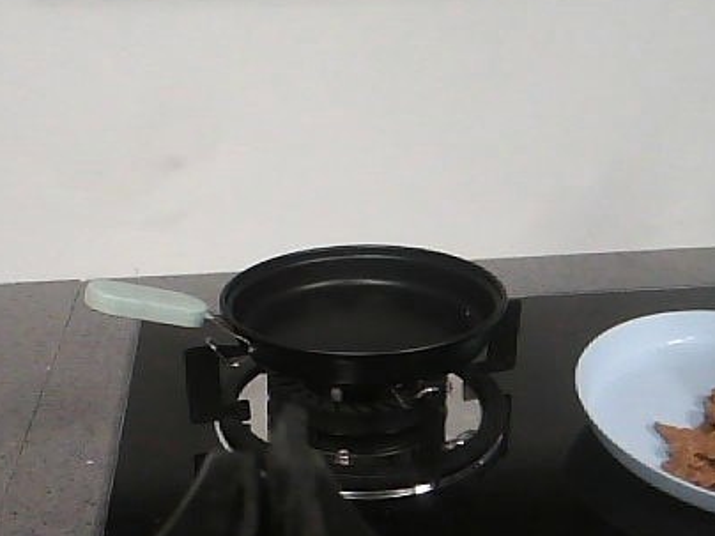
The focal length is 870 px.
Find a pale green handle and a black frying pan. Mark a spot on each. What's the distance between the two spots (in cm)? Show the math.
Pale green handle: pixel (149, 303), depth: about 44.2 cm
Black frying pan: pixel (333, 315), depth: about 54.5 cm
Difference in the image plane: about 10.1 cm
Depth difference = 54.5 - 44.2 = 10.3 cm
Distance = sqrt(difference in the image plane^2 + depth difference^2) = sqrt(10.1^2 + 10.3^2) = 14.4 cm
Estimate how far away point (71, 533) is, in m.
0.456
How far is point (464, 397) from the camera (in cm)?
53.9
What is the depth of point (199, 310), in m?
0.457
